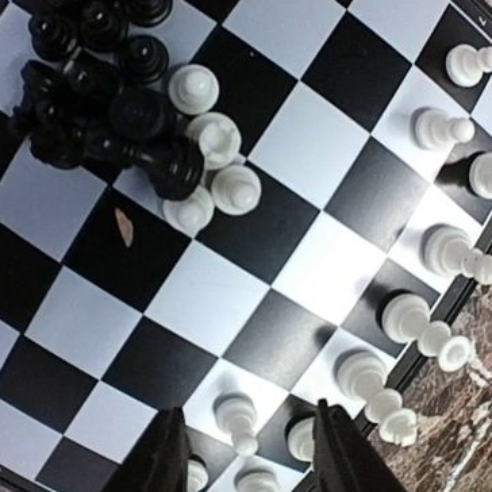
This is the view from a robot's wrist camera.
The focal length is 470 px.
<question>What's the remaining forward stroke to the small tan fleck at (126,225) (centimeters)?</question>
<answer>6.7</answer>
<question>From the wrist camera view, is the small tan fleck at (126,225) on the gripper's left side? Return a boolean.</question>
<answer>true</answer>
